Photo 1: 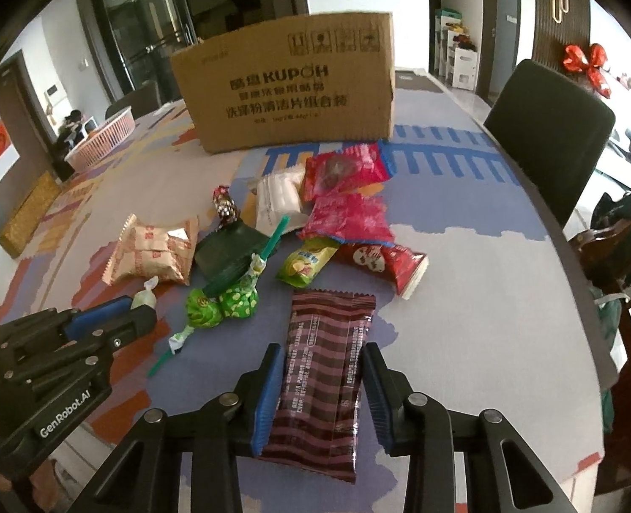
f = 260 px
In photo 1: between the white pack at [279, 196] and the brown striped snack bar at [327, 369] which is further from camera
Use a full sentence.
Between the white pack at [279, 196] and the brown striped snack bar at [327, 369], the object deeper in the scene is the white pack.
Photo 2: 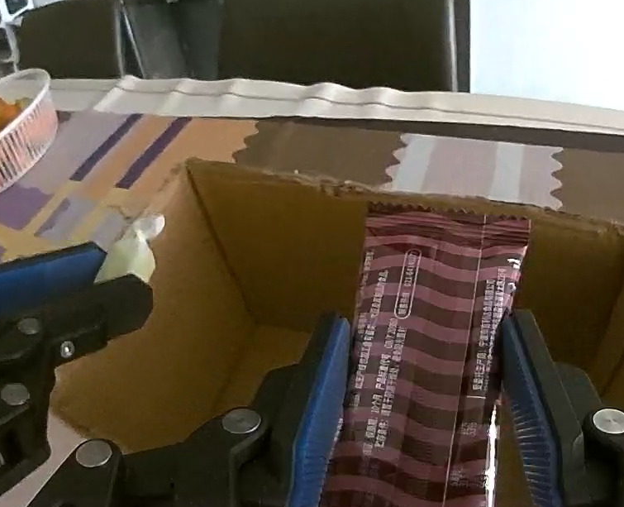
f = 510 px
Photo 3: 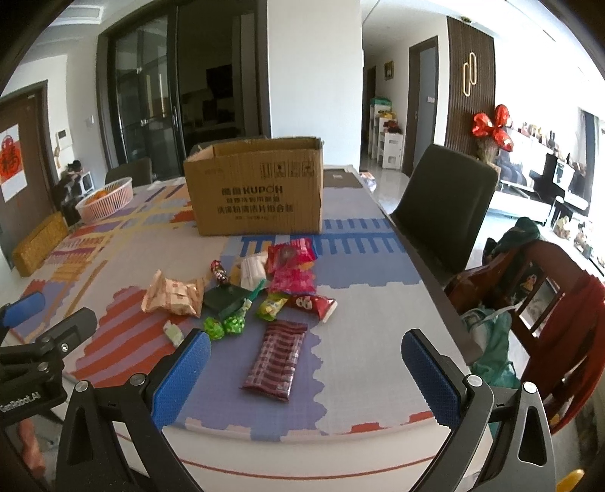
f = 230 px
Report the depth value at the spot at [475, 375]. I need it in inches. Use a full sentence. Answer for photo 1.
Seen from the camera, the spot at [475, 375] lies at a depth of 4.5 inches.
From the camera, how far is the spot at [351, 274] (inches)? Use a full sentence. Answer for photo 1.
The z-distance from the camera to the spot at [351, 274] is 6.5 inches.
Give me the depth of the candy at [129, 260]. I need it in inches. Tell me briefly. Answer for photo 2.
The candy at [129, 260] is at a depth of 6.6 inches.
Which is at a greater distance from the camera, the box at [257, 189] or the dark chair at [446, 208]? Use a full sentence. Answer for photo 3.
Seen from the camera, of the box at [257, 189] and the dark chair at [446, 208] the further one is the dark chair.
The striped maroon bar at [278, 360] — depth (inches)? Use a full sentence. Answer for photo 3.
In camera coordinates, the striped maroon bar at [278, 360] has a depth of 8.3 inches.
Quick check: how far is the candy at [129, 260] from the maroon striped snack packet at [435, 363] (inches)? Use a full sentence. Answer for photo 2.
Taking depth into account, the candy at [129, 260] and the maroon striped snack packet at [435, 363] are 4.2 inches apart.
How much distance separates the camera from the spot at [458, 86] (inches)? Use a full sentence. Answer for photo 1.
The camera is separated from the spot at [458, 86] by 97.3 inches.
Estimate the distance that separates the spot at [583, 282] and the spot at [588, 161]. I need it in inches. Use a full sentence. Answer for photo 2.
Measured point to point, the spot at [583, 282] and the spot at [588, 161] are 11.0 inches apart.
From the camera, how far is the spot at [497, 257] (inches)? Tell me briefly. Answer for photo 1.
The spot at [497, 257] is at a depth of 6.2 inches.
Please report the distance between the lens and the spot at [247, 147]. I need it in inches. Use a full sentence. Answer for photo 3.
The estimated depth of the spot at [247, 147] from the camera is 17.2 inches.
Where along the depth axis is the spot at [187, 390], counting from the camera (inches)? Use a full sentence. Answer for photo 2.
Looking through the camera, the spot at [187, 390] is about 11.5 inches away.
